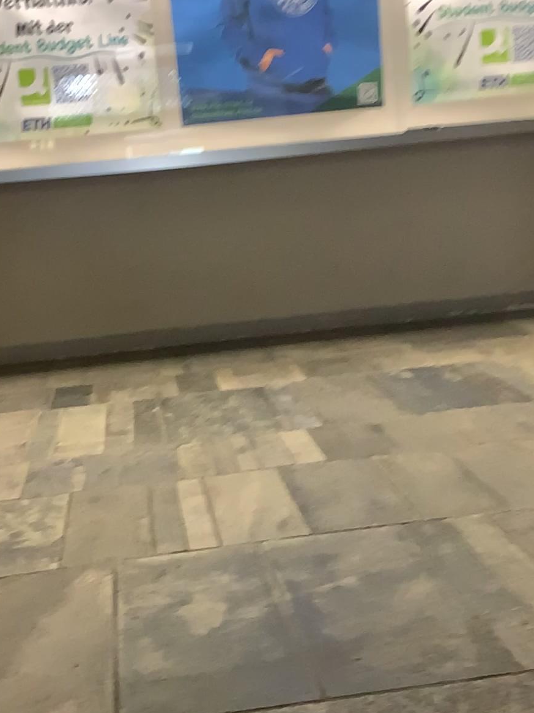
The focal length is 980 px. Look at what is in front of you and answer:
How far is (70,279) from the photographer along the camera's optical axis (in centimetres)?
399

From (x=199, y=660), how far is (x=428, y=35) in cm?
318

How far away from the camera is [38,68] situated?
377 cm

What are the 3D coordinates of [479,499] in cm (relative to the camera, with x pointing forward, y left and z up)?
(206, -44, -30)

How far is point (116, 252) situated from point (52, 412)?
108cm

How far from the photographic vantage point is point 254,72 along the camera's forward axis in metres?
3.92

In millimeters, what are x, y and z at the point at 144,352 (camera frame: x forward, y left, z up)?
(4035, 511, 15)

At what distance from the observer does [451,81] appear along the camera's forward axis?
159 inches

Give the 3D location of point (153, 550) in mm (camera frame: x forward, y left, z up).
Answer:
(1927, 224, -381)

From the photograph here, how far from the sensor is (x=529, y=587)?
1.64 metres

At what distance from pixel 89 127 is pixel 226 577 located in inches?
99.8

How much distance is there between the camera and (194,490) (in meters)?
2.26

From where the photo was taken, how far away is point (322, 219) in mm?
4119

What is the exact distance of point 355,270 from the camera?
416 cm

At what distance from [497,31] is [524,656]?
321cm

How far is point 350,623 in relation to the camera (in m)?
1.56
